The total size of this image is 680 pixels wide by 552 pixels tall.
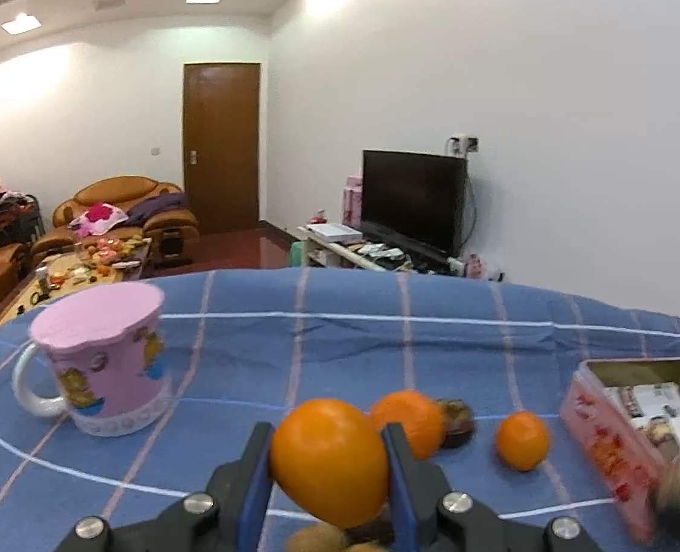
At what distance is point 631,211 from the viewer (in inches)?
37.36

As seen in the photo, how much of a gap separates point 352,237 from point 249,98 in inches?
114.29

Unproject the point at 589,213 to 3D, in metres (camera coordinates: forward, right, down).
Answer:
(1.109, 0.897, -0.267)

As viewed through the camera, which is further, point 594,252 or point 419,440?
point 594,252

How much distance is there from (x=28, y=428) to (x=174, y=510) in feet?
0.796

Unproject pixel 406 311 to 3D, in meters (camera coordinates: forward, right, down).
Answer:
(0.313, 0.057, 0.030)

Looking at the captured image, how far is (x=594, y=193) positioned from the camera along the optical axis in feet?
3.539

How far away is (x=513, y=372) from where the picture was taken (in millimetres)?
284

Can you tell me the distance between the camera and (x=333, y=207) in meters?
2.896

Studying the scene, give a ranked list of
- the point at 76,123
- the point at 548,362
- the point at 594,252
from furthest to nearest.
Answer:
the point at 76,123 → the point at 594,252 → the point at 548,362

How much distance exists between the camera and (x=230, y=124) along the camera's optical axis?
156.29 inches

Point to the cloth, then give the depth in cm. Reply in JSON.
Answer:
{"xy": [278, 339], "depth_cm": 30.5}

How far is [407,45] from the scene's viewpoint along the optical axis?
185.2 centimetres

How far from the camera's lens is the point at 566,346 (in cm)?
29.4

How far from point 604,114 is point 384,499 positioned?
144.5cm

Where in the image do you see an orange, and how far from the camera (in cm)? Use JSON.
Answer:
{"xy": [328, 463], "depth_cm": 8.6}

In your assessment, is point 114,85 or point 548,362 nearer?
point 548,362

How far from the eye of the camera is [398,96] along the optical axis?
6.605 ft

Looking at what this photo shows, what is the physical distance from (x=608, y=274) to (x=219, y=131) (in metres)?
4.051
